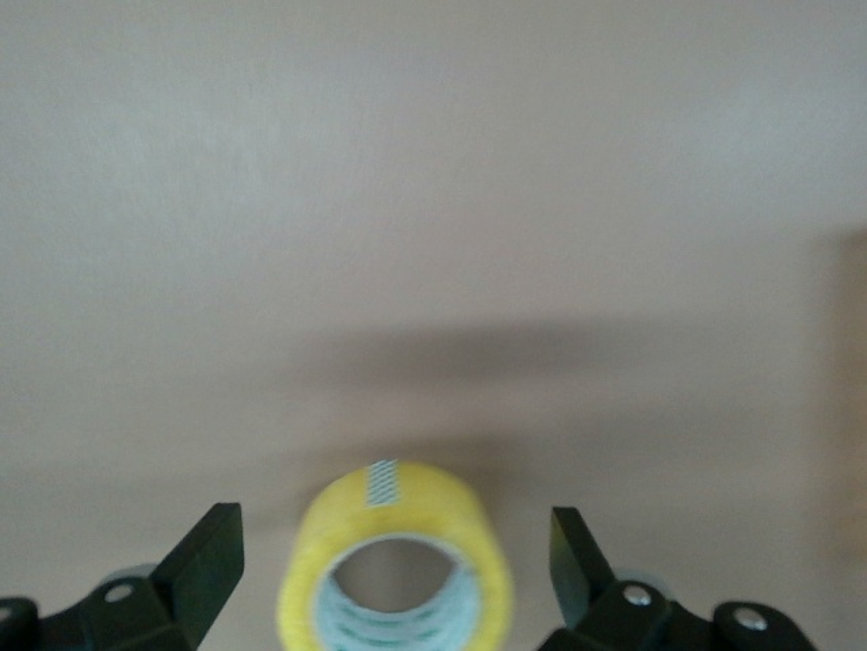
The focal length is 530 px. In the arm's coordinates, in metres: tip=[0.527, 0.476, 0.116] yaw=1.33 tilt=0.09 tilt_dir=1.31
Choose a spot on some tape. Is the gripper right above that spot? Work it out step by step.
Tape: pixel (389, 501)
Where the gripper would land: (394, 412)
Gap right in the image: about -0.004 m
Gap up in the image: about -0.028 m
Image right, in the arm's axes = (cos(yaw), sin(yaw)) = (cos(1.33), sin(1.33)) = (0.238, 0.971)
Image up, in the arm's axes = (-sin(yaw), cos(yaw)) = (-0.971, 0.238)
Move = gap right * image right + gap up * image up = -0.004 * (0.238, 0.971) + (-0.028) * (-0.971, 0.238) = (0.026, -0.011) m
New position = tip + move = (0.527, 0.476) + (0.026, -0.011) = (0.553, 0.465) m
Length of the move = sqrt(0.026^2 + (-0.011)^2) = 0.028 m
Lined up (within 0.02 m)? 0.028 >= 0.02, so no
